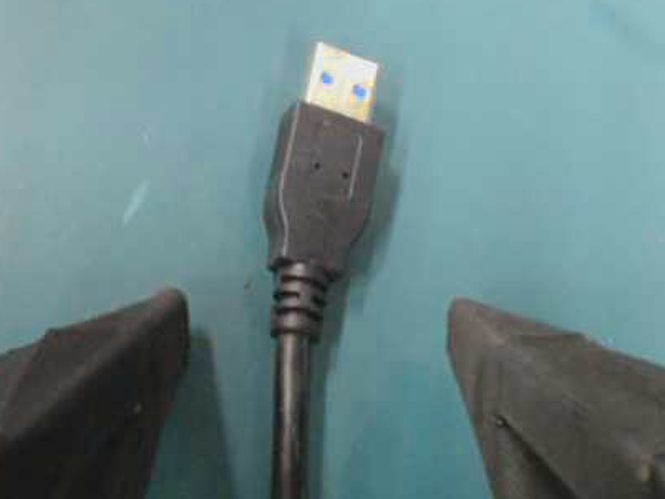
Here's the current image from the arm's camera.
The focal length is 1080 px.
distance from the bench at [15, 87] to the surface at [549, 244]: 3 inches.
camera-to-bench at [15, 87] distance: 6 inches.
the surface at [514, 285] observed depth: 7 inches.
